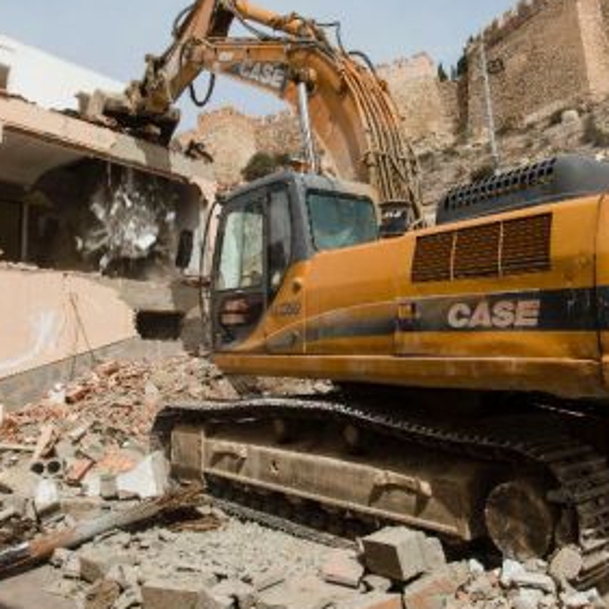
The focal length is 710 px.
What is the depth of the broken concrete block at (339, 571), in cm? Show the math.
Opposite edges: (319, 570), (364, 569)
Actual size ≈ 26.2 cm
Apparent size = √((364 − 319)² + (570 − 569)²) = 45 px
Distance from the camera = focal length × actual size ÷ apparent size = 710 × 26.2 ÷ 45 = 413.4 cm
